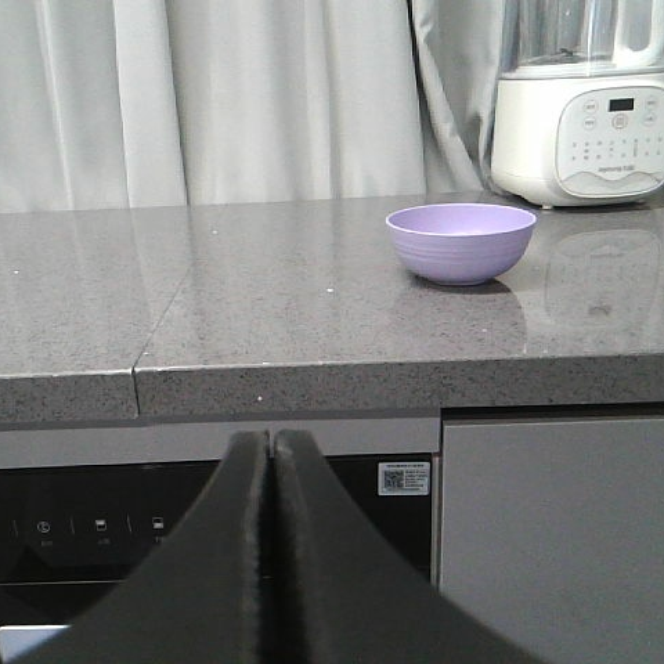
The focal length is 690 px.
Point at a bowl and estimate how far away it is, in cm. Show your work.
Pixel: (450, 242)
Edges: (393, 244), (527, 244)
Size in pixels = 527 − 393 = 134 px
Real size ≈ 11.6 cm
Depth = focal length × real size ÷ size in pixels = 690 × 11.6 ÷ 134 = 59.7 cm
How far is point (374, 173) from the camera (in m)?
1.102
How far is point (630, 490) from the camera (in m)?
0.539
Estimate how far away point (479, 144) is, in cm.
109.6
